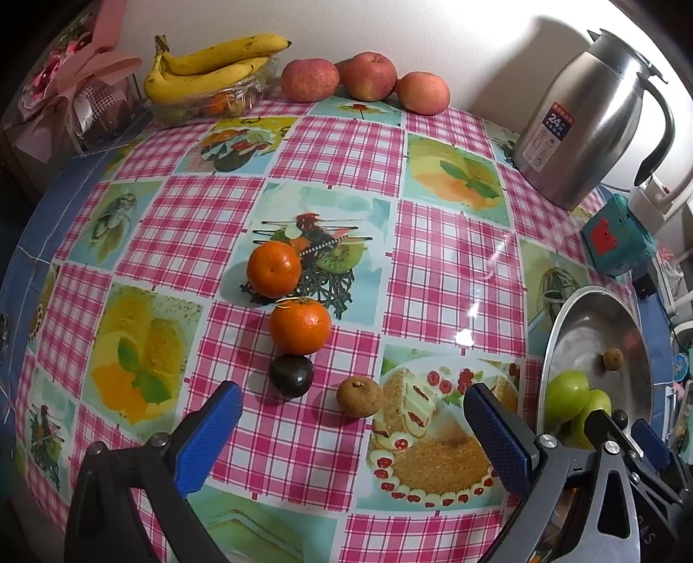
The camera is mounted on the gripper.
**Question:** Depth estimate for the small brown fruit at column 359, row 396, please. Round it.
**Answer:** Maybe 0.14m.

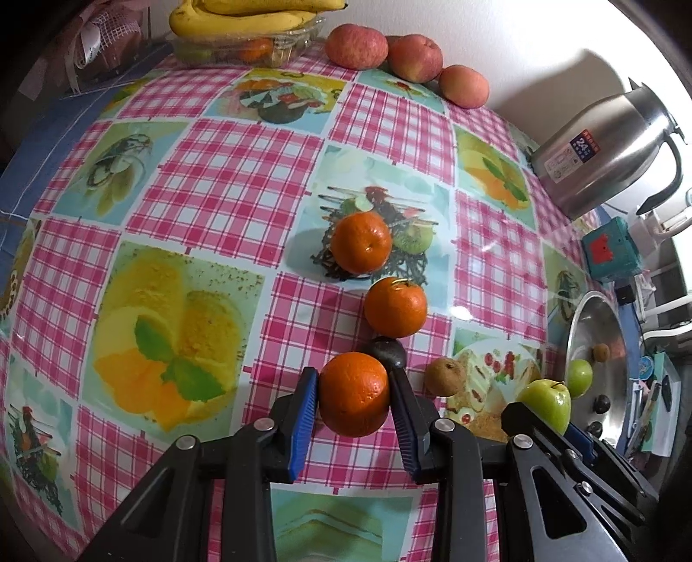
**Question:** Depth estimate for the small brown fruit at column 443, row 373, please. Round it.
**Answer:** Maybe 0.14m.

